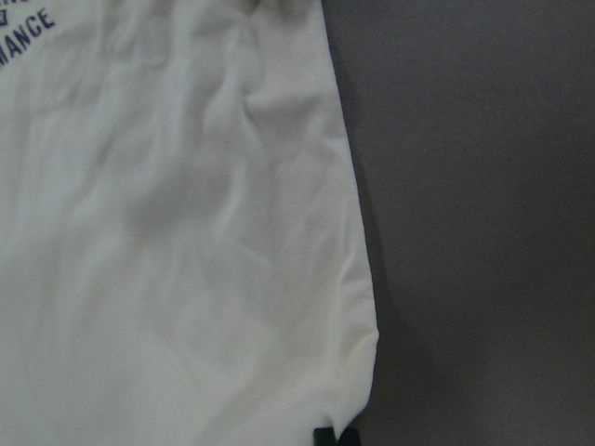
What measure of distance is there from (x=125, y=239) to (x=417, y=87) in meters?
0.14

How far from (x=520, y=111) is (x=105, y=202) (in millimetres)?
174

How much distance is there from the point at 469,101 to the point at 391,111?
0.03 m

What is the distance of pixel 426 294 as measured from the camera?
0.17 metres

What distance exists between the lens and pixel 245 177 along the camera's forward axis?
7.07 inches

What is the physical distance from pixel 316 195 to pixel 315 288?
3.8cm

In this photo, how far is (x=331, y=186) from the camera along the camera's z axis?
0.577 feet

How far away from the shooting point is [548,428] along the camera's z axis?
0.551 feet

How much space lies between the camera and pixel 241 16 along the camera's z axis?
17.7cm

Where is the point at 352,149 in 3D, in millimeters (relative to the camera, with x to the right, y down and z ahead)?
(22, -29, 174)

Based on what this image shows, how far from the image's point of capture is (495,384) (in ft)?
0.56

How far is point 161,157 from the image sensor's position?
0.18 meters

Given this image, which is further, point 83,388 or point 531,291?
point 83,388

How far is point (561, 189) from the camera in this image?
0.16m

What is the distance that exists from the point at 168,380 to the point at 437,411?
11.3cm

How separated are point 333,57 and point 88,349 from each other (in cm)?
16.5

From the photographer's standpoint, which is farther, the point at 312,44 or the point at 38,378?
the point at 38,378

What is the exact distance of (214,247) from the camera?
0.598ft

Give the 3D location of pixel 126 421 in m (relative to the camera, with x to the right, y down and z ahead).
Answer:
(-0.076, 0.089, 0.190)

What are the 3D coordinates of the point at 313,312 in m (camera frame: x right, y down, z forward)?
(0.006, 0.038, 0.178)

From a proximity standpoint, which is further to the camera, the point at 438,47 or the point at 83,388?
the point at 83,388
